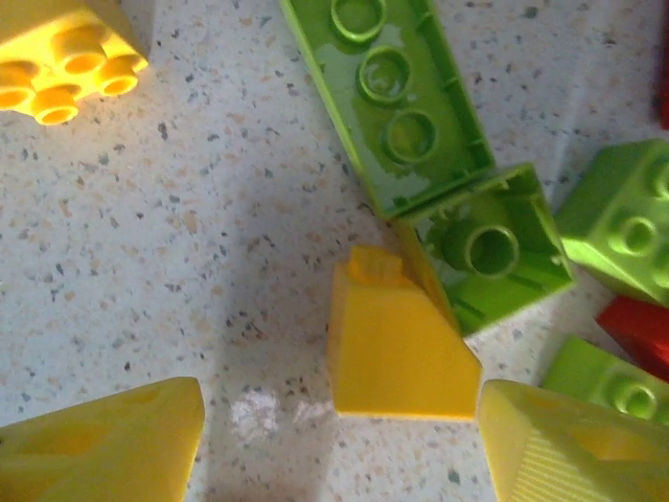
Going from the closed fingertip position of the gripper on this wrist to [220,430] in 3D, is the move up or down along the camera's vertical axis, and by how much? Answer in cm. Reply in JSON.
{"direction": "down", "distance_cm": 1.8}

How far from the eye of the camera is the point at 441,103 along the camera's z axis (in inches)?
3.94

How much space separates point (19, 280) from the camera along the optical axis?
4.21 inches

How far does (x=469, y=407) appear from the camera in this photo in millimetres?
89

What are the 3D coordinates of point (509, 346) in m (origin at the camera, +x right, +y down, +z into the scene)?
(0.053, 0.029, 0.122)

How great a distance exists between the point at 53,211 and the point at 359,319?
0.279ft

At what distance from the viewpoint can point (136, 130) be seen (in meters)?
0.105

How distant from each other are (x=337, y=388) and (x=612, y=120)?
108mm

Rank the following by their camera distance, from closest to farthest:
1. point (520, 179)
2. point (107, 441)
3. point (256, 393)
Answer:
point (107, 441), point (520, 179), point (256, 393)

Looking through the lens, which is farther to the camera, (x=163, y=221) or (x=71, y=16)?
(x=163, y=221)

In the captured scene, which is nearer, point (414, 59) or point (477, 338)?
point (414, 59)

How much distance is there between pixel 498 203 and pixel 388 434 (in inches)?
2.92

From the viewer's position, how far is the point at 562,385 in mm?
116

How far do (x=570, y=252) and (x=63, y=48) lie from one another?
0.421ft

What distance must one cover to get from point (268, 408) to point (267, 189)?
6.2 centimetres

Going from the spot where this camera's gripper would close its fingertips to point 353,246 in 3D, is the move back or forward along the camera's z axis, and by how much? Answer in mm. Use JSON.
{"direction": "forward", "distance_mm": 18}

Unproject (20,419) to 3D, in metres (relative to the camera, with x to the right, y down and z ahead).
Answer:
(-0.087, 0.047, 0.111)

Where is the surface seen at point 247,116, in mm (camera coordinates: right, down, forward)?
(-23, -35, 107)

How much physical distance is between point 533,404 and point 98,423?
0.259 ft

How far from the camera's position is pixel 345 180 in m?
0.111

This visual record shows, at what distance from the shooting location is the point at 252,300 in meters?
0.113

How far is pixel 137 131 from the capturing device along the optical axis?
0.105m

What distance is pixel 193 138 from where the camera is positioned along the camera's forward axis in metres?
0.106

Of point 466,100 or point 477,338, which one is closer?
point 466,100

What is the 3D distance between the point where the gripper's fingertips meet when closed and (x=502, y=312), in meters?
0.043

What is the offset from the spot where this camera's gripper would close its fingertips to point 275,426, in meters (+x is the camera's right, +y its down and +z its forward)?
(-0.018, 0.017, 0.025)

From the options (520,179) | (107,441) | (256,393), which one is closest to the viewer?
(107,441)
